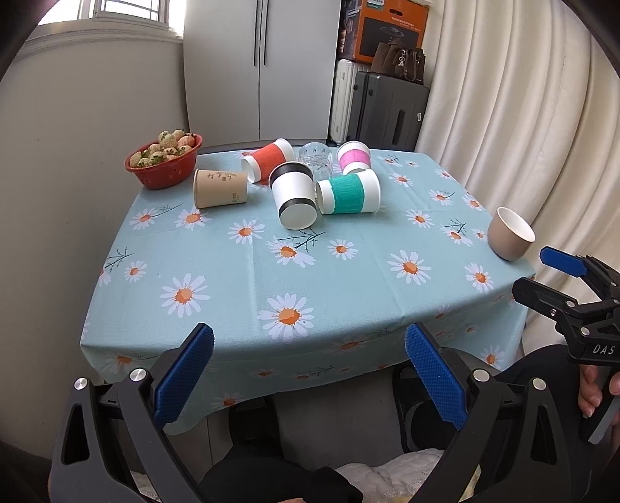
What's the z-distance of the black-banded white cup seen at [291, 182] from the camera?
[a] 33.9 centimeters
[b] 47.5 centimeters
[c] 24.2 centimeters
[a]
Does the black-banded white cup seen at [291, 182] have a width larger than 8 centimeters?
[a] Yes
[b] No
[b]
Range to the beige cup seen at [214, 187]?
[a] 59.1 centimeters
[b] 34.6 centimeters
[b]
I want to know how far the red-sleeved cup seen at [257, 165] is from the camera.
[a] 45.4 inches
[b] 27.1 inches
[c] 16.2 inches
[c]
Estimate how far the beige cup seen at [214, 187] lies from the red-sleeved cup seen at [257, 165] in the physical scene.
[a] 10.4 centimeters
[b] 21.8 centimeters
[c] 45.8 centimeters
[a]
